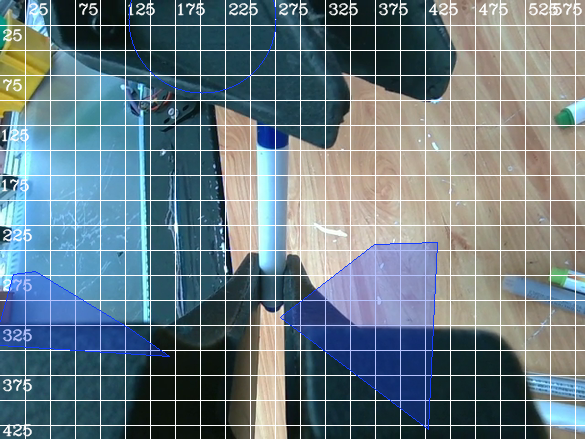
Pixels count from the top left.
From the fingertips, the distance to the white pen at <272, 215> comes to 44 mm.
